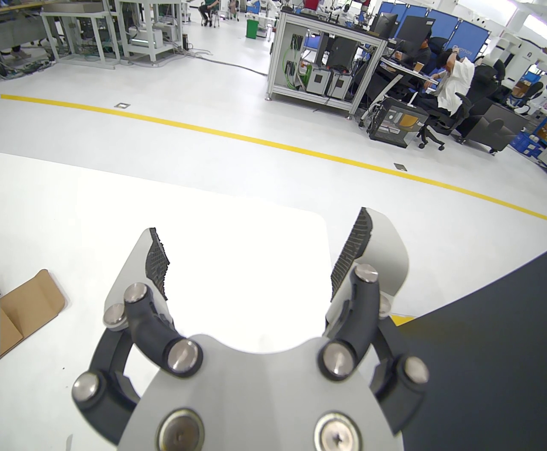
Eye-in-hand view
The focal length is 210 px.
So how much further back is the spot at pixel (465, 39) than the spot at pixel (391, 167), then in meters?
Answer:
1.82m
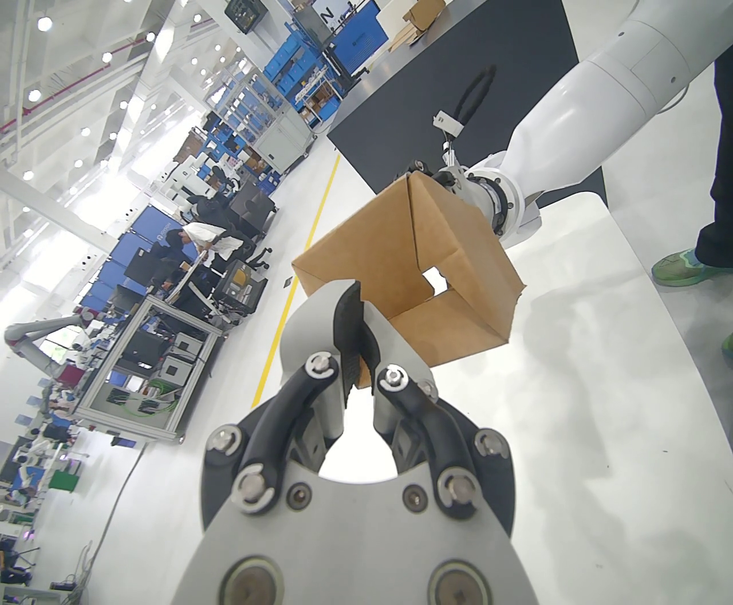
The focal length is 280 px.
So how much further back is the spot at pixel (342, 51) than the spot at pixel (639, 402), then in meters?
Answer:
4.60m
